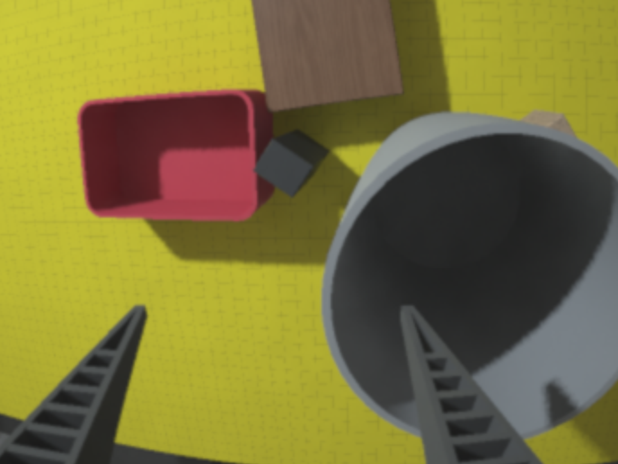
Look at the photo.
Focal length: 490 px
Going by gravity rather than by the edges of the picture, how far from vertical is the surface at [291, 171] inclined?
Approximately 90 degrees
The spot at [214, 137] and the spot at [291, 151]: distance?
Approximately 0.116 m
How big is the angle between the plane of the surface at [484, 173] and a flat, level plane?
Approximately 0 degrees
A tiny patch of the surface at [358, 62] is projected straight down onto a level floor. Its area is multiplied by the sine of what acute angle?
Approximately 90 degrees
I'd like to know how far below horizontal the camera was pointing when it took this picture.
Approximately 71 degrees
